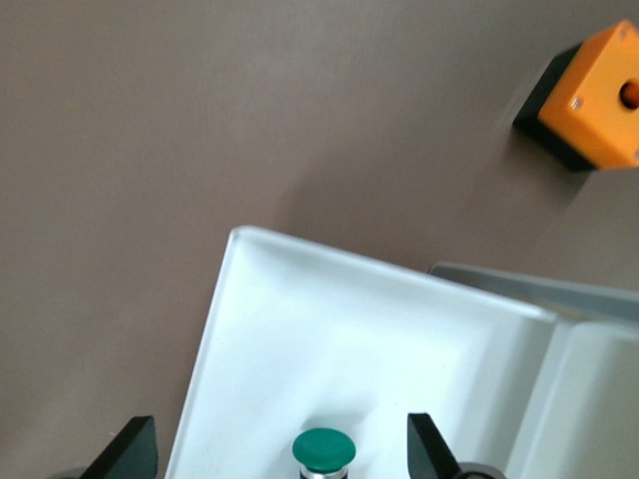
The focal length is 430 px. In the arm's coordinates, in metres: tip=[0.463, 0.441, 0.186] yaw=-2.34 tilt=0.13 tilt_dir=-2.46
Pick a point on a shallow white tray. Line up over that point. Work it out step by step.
Shallow white tray: at (307, 332)
Spot straight below the gripper: (268, 339)
Gap right in the picture ≈ 0.025 m
Gap up in the picture ≈ 0.003 m
Picture right, in the arm's axes = (cos(yaw), sin(yaw)) = (cos(-2.34), sin(-2.34)) = (-0.696, -0.718)
Picture up, in the arm's axes = (-sin(yaw), cos(yaw)) = (0.718, -0.696)
Move = gap right × picture right + gap up × picture up = 0.025 × (-0.696, -0.718) + 0.003 × (0.718, -0.696) = (-0.015, -0.020) m
New position = tip + move = (0.463, 0.441) + (-0.015, -0.020) = (0.448, 0.421) m
Distance to move = √((-0.015)² + (-0.020)²) = 0.025 m
Lined up before the move (within 0.02 m)? 0.025 ≥ 0.02, so no
